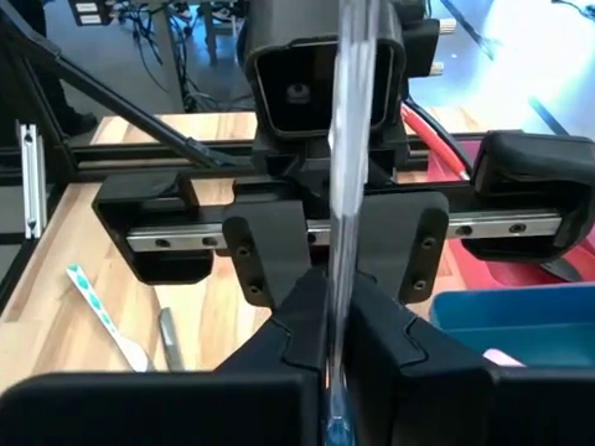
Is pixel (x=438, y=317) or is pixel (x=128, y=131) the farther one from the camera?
pixel (x=128, y=131)
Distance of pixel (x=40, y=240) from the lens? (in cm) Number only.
54.3
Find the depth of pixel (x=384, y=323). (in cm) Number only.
7.4
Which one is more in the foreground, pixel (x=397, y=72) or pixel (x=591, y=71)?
pixel (x=397, y=72)
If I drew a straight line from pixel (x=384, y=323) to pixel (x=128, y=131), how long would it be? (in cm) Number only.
73.2
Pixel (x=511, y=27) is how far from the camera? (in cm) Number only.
321.2
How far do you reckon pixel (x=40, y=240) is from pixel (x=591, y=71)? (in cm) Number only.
336.0
